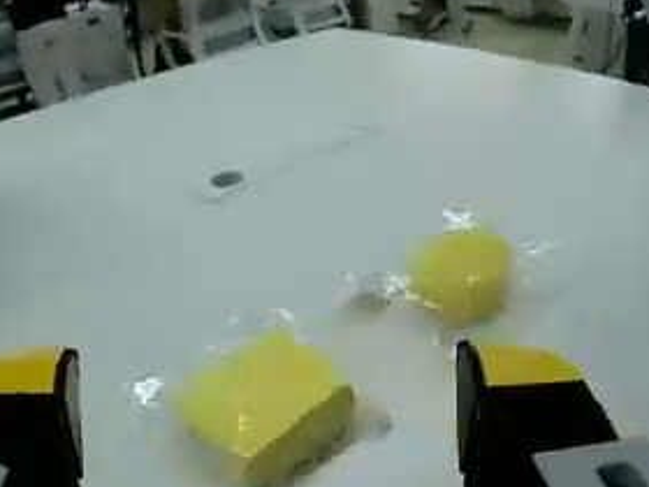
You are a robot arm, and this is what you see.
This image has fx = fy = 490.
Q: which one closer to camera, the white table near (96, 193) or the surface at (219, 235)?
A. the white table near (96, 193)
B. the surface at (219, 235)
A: B. the surface at (219, 235)
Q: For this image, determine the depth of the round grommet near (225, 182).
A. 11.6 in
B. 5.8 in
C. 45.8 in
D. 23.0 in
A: D. 23.0 in
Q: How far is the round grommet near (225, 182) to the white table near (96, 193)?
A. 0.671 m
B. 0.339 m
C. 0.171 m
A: C. 0.171 m
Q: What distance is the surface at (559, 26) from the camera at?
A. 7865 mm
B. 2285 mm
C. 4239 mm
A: C. 4239 mm
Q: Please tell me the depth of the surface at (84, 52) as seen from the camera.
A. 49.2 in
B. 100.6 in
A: B. 100.6 in
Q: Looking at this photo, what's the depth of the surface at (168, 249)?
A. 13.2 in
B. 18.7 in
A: B. 18.7 in
